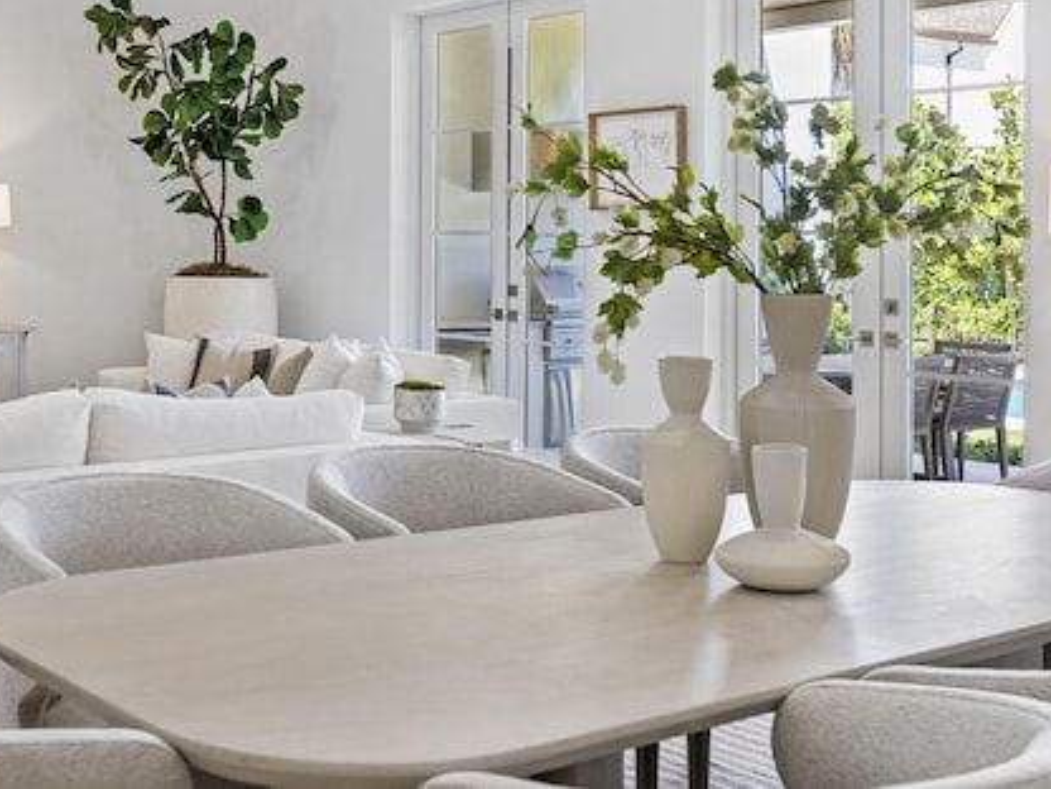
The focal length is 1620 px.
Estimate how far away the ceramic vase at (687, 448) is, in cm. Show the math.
Edge pixels: (687, 356), (687, 566)
True size ≈ 30.8 cm
Size in pixels = 566 - 356 = 210 px
Distance = focal length · true size / size in pixels = 1620 · 30.8 / 210 = 237.6 cm
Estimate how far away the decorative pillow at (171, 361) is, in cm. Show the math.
Edge pixels: (171, 336), (171, 390)
True size ≈ 25.4 cm
Size in pixels = 390 - 336 = 54 px
Distance = focal length · true size / size in pixels = 1620 · 25.4 / 54 = 762.0 cm
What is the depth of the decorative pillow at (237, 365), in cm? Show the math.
Edge pixels: (194, 361), (272, 365)
True size ≈ 35.3 cm
Size in pixels = √((272 - 194)² + (365 - 361)²) = 78 px
Distance = focal length · true size / size in pixels = 1620 · 35.3 / 78 = 733.2 cm
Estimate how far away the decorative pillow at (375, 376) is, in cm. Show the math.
Edge pixels: (394, 353), (364, 403)
True size ≈ 22.6 cm
Size in pixels = √((394 - 364)² + (403 - 353)²) = 58 px
Distance = focal length · true size / size in pixels = 1620 · 22.6 / 58 = 631.2 cm
